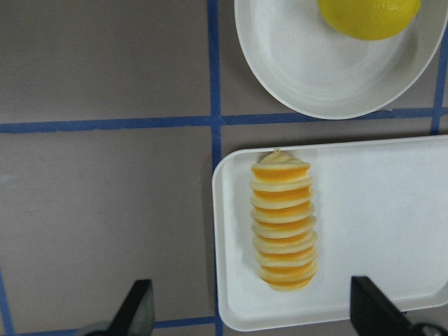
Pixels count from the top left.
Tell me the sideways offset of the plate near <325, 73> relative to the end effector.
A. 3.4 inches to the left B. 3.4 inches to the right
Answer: B
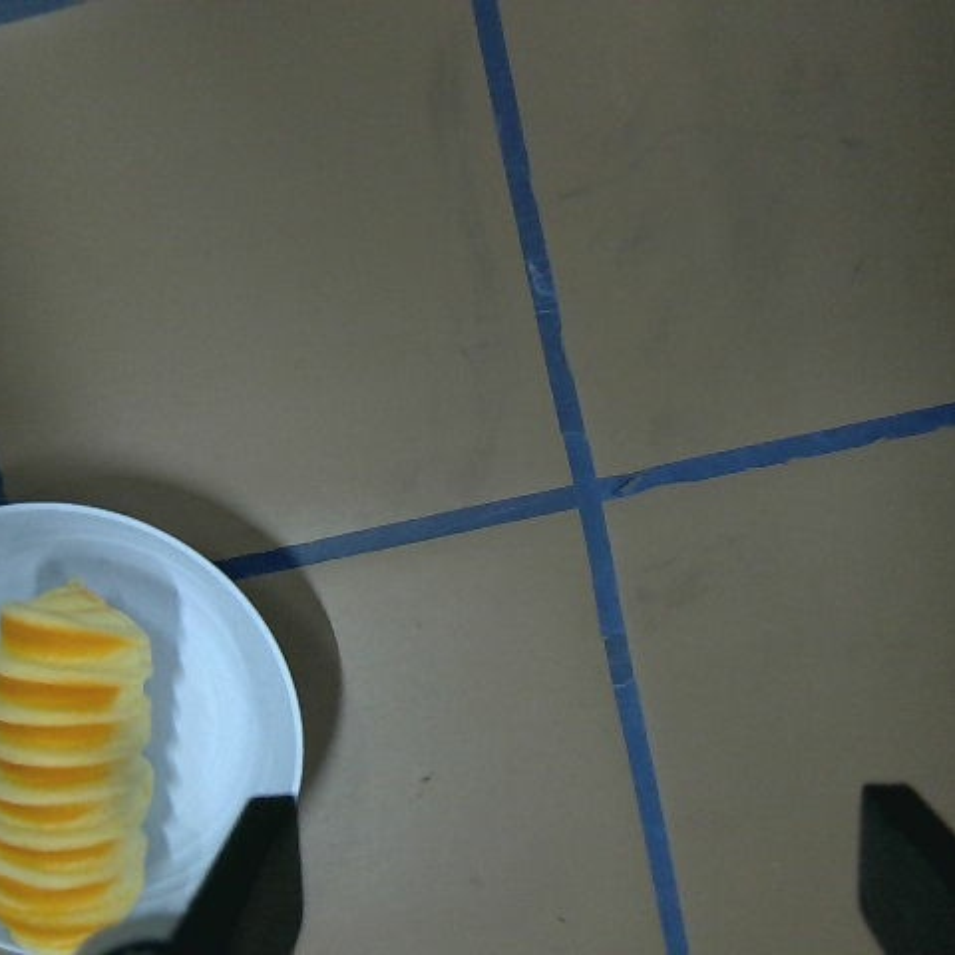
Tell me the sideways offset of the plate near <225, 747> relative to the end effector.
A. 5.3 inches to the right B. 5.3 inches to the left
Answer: B
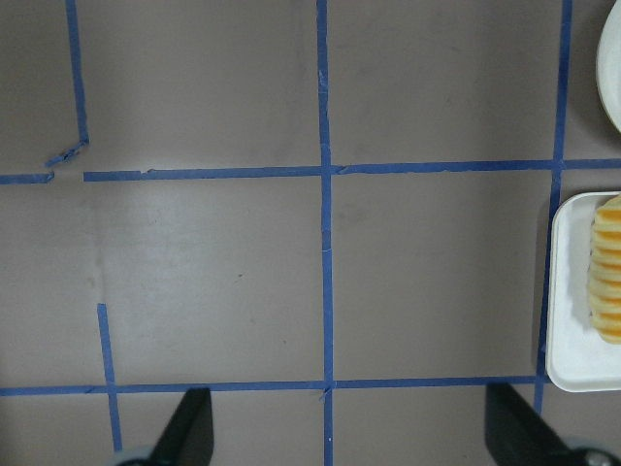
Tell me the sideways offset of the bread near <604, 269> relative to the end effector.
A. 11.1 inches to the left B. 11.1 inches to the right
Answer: B
